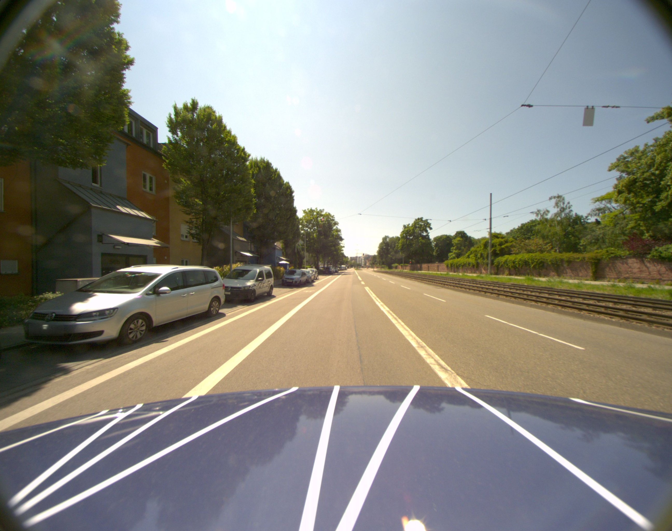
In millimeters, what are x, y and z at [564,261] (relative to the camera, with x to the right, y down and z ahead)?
(22209, -676, 23116)

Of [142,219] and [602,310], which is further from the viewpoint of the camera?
[142,219]

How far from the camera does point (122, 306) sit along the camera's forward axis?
199 inches

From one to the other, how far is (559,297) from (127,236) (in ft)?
69.7

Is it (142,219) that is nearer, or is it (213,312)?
(213,312)

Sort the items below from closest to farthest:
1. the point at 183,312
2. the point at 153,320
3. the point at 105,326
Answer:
the point at 105,326 → the point at 153,320 → the point at 183,312

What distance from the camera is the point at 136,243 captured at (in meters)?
10.5

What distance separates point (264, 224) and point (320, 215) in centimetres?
2895

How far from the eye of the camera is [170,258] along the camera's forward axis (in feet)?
55.0

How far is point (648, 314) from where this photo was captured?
7677 millimetres

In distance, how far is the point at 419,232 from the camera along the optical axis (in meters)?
75.5

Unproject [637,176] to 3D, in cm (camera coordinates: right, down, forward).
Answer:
(2191, -666, 1722)

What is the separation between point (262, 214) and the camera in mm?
26748

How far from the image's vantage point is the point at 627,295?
37.7 ft

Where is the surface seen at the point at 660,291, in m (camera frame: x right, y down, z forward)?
(15.32, 1.09, 11.18)

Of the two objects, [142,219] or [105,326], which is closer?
[105,326]

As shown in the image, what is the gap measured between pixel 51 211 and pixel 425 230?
244 ft

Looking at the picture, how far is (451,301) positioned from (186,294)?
10.3 m

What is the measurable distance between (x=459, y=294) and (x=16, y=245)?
1976 centimetres

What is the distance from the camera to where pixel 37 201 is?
31.6 ft

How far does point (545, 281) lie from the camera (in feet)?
57.0

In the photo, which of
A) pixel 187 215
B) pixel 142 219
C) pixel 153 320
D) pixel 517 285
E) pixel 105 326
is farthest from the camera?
pixel 517 285

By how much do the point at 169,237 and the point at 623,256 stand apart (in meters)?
34.0
